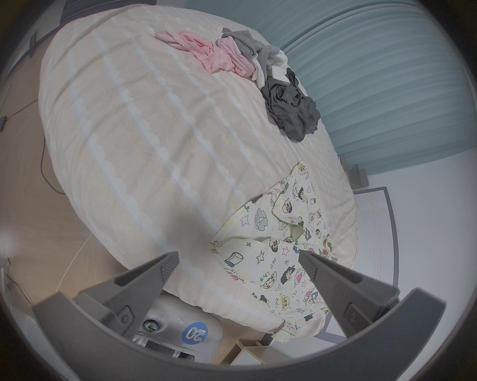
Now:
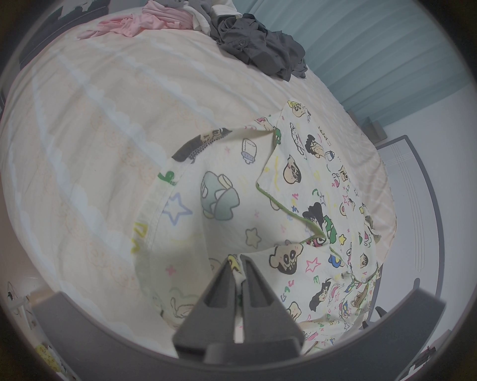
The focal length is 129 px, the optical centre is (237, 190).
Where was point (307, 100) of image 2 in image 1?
[309, 158]
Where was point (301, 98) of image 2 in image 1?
[305, 158]
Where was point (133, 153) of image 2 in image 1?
[232, 194]
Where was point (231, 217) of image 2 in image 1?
[264, 230]
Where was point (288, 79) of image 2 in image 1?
[301, 141]
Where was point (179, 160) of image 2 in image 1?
[251, 203]
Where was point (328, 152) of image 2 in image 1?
[312, 199]
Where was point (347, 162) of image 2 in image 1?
[323, 205]
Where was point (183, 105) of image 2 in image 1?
[251, 169]
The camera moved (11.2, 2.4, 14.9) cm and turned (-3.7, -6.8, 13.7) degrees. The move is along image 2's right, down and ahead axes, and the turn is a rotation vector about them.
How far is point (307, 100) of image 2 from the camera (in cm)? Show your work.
In image 1: (309, 158)
Lens distortion: too large to triangulate
Estimated depth: about 31.5 cm
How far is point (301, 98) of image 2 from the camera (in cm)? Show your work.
In image 1: (305, 158)
Lens distortion: too large to triangulate
Estimated depth: about 29.4 cm
